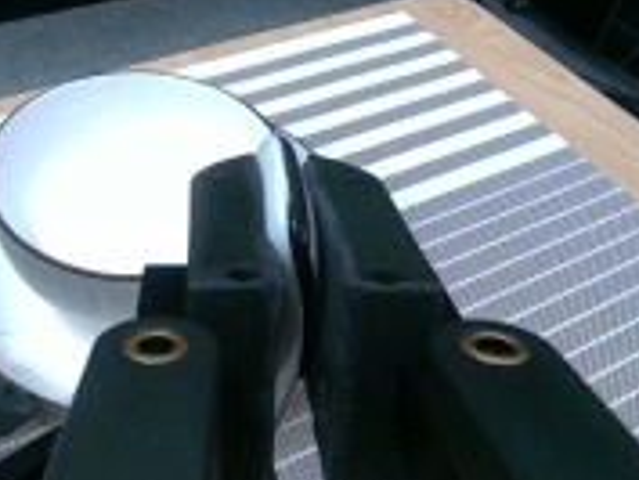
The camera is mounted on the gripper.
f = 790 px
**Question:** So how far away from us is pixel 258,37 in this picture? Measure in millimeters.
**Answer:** 488

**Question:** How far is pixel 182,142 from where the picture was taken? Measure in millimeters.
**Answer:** 331

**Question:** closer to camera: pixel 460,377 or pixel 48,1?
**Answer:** pixel 460,377

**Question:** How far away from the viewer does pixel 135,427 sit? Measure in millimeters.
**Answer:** 60

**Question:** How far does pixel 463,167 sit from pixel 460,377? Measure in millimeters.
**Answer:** 370

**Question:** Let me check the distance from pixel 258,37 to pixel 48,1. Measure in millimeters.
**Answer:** 936

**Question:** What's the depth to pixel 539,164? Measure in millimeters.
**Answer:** 442

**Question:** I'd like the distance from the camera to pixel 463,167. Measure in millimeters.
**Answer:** 431

